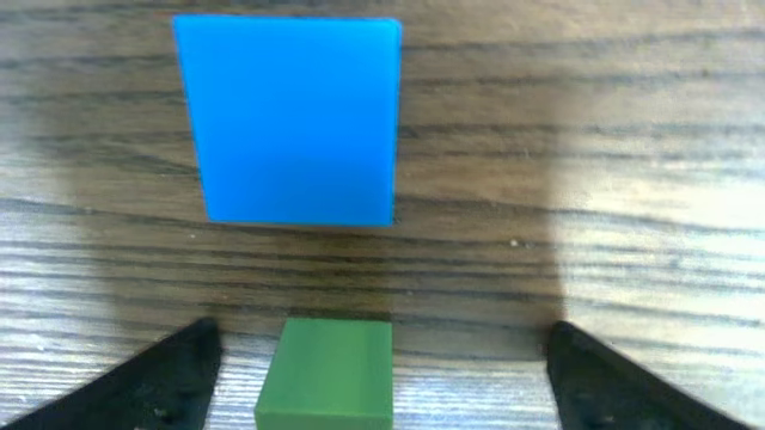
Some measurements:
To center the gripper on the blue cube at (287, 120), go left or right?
left
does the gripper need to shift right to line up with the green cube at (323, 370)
No.
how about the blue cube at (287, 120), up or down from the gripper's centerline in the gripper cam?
up
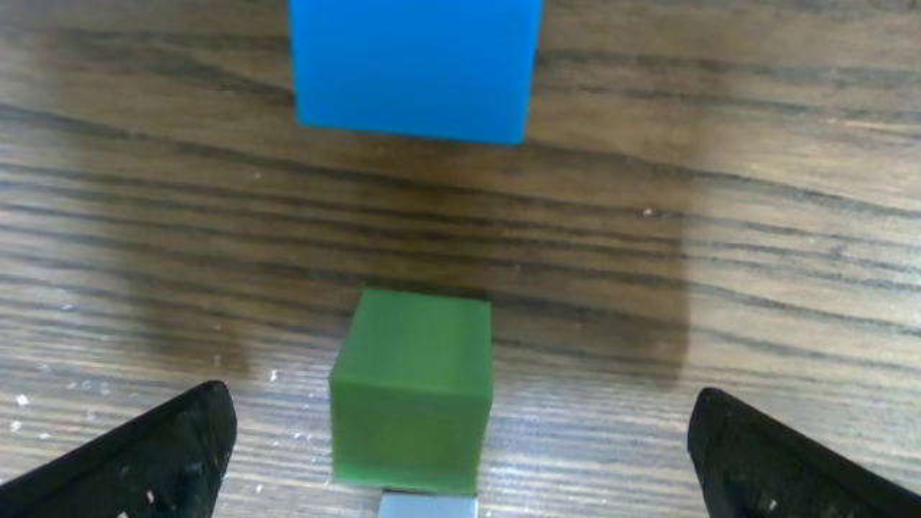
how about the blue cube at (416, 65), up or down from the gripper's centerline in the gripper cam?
up
